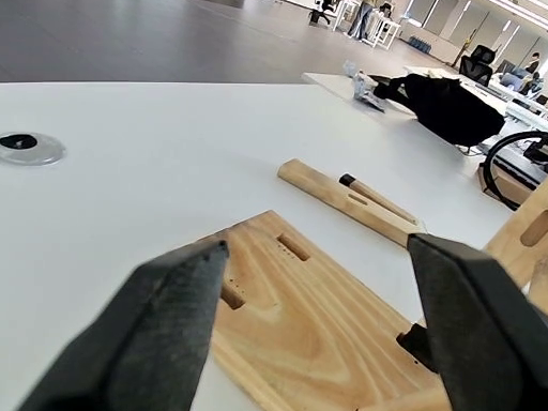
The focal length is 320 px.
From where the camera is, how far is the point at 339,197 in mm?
451

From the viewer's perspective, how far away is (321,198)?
46.0cm

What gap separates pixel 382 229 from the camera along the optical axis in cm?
44.0

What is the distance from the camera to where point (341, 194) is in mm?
452

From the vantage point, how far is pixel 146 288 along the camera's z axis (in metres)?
0.064

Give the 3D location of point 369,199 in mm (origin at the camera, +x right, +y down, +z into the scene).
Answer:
(141, -8, 468)

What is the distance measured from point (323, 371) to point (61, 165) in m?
0.326

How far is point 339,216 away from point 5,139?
380 millimetres

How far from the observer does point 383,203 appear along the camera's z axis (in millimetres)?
489

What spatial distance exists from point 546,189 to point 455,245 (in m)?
0.224

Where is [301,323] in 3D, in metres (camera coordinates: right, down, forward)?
(0.021, 0.092, 0.244)

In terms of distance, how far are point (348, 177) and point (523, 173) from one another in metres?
0.539

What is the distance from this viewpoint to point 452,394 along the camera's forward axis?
67mm

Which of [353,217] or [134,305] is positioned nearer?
[134,305]

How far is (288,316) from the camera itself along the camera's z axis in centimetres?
24.6

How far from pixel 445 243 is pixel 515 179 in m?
0.861

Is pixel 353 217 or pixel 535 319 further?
pixel 353 217

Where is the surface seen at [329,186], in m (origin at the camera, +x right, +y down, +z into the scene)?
(0.078, -0.026, 0.456)

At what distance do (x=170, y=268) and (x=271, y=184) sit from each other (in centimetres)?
39.2

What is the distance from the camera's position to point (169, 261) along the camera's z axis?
0.073m
